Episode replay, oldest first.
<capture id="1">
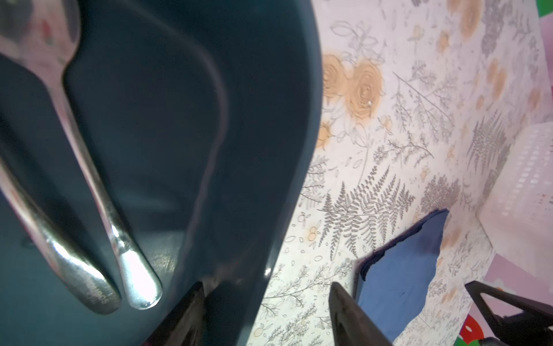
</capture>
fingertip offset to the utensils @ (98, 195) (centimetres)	left: 8.5, up: 3.8, forward: 2.4
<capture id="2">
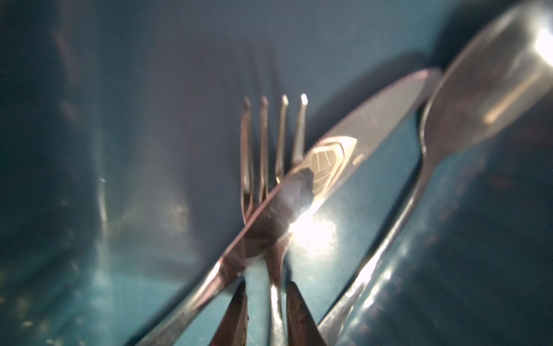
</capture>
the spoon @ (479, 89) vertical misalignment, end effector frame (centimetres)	up: 8.4
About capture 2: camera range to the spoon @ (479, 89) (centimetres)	6.3
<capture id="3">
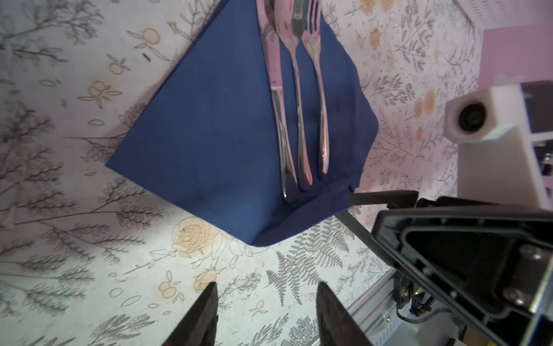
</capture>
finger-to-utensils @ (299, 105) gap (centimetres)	14.3
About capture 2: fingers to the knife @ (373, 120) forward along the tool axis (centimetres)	0.6
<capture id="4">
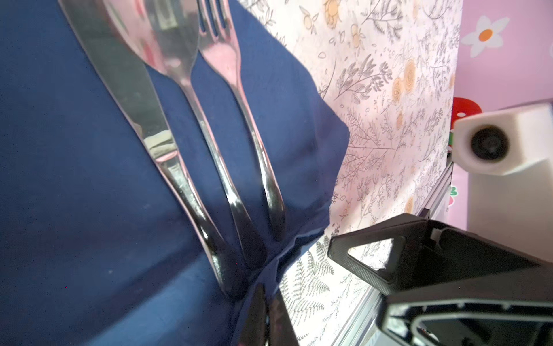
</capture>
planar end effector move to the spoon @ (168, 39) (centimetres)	left: 4.1, up: 10.1
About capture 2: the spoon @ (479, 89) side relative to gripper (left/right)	right
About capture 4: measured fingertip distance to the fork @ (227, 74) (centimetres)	10.5
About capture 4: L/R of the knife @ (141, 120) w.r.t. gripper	left
